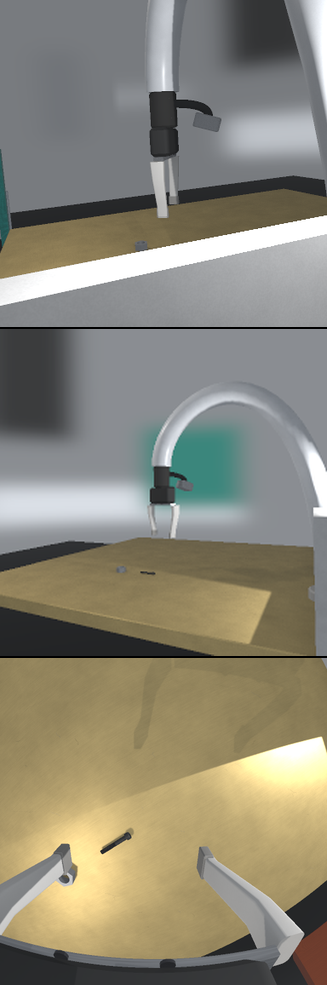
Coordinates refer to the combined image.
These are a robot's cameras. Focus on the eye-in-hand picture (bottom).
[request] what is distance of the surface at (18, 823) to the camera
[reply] About 9.4 in
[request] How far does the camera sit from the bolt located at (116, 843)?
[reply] About 9.9 in
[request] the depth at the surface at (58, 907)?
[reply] About 11.3 in
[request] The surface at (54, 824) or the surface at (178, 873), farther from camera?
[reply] The surface at (178, 873)
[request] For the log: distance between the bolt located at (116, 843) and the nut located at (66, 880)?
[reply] About 3.9 in
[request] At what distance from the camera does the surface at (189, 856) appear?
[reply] About 10.8 in
